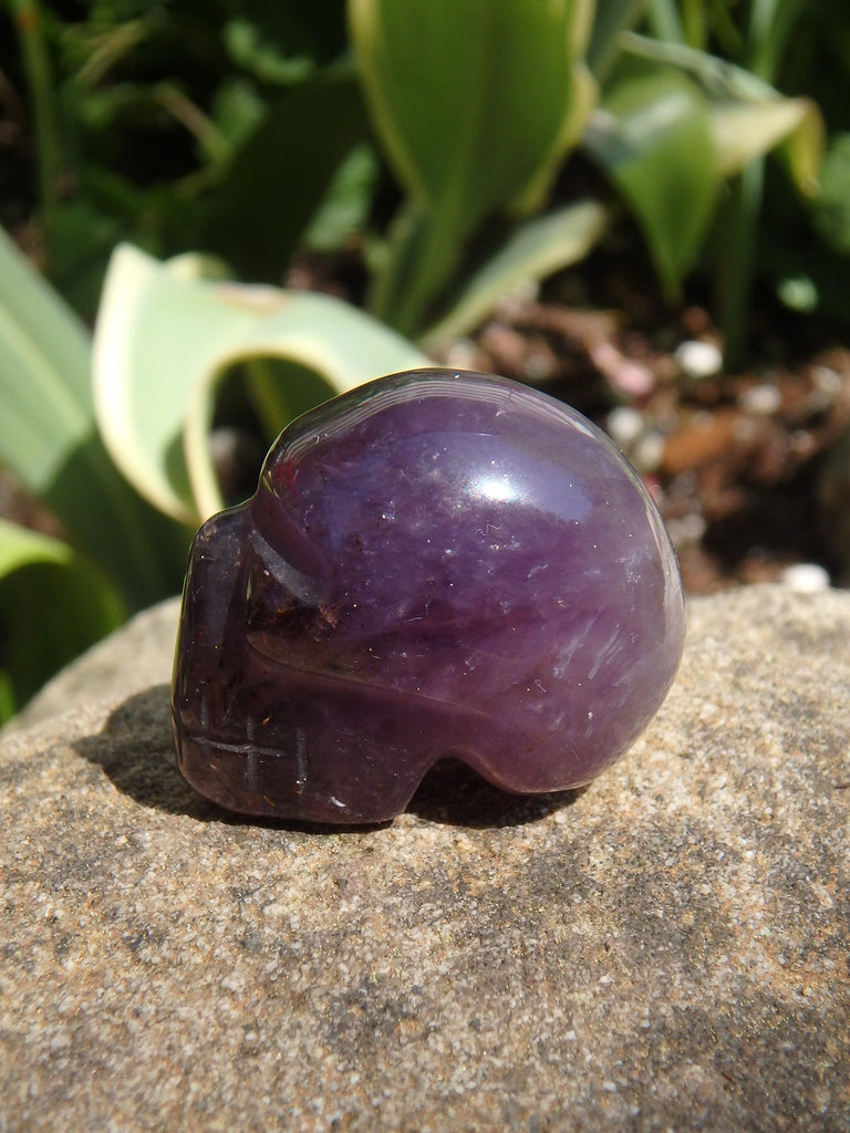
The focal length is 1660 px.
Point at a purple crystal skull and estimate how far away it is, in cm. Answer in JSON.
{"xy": [422, 605], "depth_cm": 11.3}
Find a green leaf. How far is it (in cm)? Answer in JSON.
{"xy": [192, 361], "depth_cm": 18.2}
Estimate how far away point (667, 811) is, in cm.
12.6
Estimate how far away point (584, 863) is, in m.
0.12
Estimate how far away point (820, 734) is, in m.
0.13
